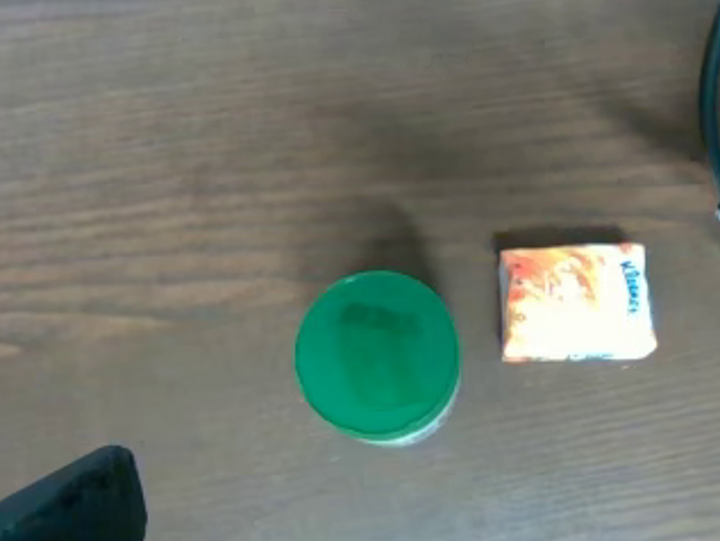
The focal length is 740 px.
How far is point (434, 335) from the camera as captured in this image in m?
0.293

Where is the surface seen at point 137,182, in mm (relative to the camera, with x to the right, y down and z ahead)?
(-117, -48, 418)

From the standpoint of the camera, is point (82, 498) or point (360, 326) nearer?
point (82, 498)

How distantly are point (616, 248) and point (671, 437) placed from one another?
0.097 meters

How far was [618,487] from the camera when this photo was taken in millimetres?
346

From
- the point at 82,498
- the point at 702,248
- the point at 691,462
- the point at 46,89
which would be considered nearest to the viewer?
the point at 82,498

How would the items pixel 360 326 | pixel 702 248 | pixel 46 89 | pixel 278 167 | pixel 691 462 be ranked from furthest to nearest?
pixel 46 89 → pixel 278 167 → pixel 702 248 → pixel 691 462 → pixel 360 326

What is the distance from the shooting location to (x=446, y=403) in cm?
29.4

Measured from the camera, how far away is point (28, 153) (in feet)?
1.414

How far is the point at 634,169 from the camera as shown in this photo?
0.385m

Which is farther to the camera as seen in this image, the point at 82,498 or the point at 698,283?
the point at 698,283

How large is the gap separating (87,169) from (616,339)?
0.294m

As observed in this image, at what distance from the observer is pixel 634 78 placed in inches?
15.73

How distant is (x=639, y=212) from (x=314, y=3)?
0.224 metres

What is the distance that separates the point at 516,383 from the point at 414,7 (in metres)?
0.225

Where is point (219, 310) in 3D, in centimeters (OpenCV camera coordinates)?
(-7.0, 2.0, 39.4)

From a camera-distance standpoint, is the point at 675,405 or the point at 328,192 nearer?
the point at 675,405

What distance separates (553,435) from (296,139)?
0.208 meters

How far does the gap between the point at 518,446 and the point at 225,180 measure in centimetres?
20.8

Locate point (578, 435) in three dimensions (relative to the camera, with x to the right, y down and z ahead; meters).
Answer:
(0.107, 0.081, 0.355)

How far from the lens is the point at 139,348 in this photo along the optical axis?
15.50 inches

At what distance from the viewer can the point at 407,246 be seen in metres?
0.390

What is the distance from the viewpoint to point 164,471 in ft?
1.234
